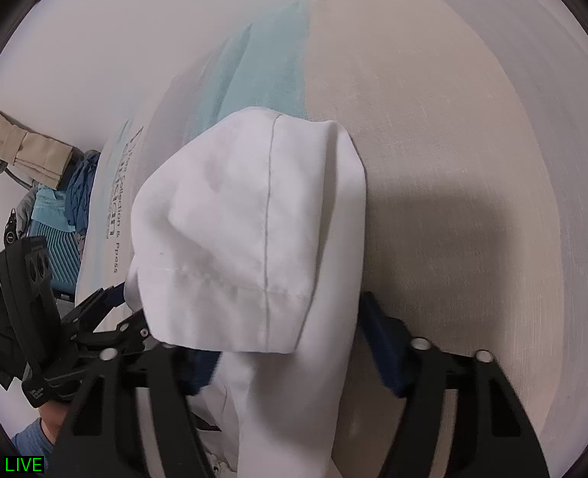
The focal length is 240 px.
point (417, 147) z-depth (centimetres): 10.0
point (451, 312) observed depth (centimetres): 8.0
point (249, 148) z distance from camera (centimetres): 9.6
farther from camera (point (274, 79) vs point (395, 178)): point (274, 79)
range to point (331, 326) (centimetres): 8.5
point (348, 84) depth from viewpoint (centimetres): 12.7
